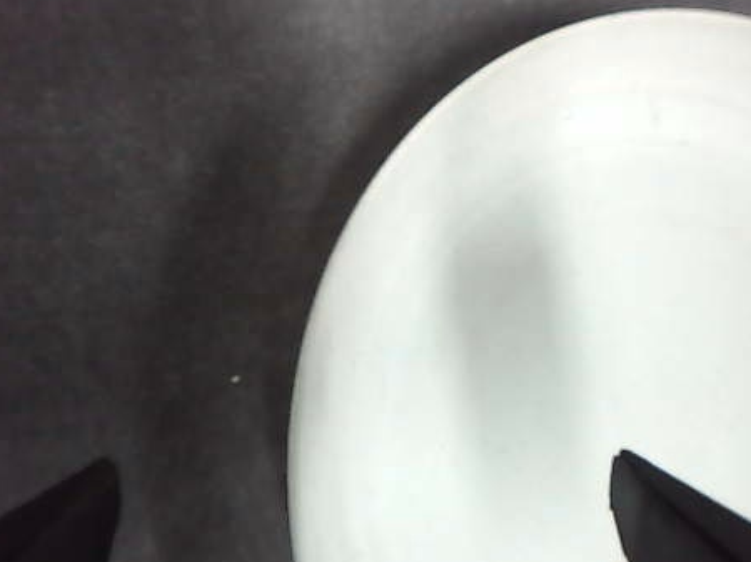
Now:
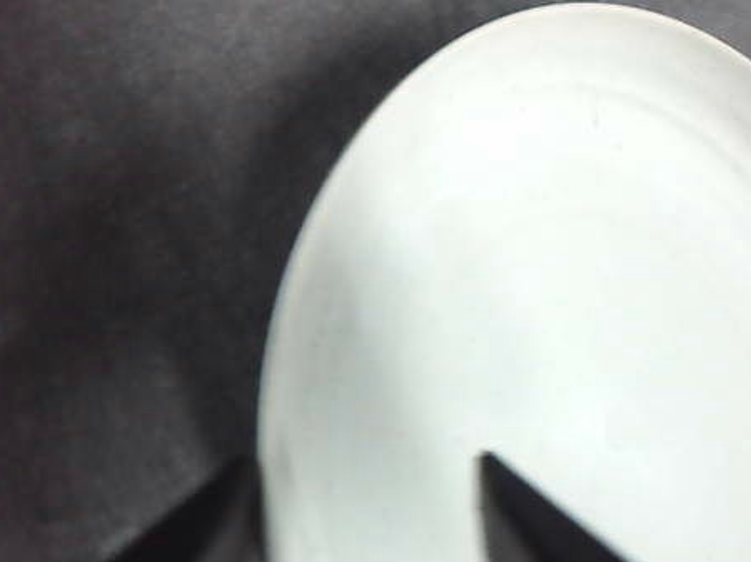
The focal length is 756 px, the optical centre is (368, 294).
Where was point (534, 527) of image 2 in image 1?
on the gripper
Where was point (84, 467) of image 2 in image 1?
out of view
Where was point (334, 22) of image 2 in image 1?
out of view
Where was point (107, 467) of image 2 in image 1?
out of view
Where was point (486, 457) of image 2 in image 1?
on the gripper
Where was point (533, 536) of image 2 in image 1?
on the gripper
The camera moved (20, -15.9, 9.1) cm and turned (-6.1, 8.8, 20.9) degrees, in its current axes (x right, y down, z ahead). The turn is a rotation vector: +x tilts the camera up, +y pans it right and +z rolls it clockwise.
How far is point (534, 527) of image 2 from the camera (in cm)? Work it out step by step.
Same point in image 1: it moves with the camera, so can't triangulate
Depth: about 9.4 cm
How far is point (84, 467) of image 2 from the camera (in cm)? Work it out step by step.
Same point in image 1: out of view, so can't triangulate
Depth: about 16.0 cm
